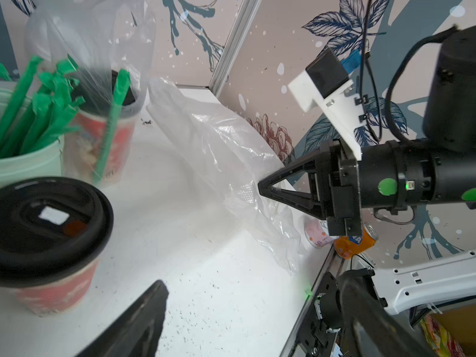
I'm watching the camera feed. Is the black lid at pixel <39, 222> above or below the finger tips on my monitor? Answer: above
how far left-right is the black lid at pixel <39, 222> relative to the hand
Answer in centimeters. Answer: 16.4 cm left
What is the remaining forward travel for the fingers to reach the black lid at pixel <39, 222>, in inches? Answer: around 2.4 in
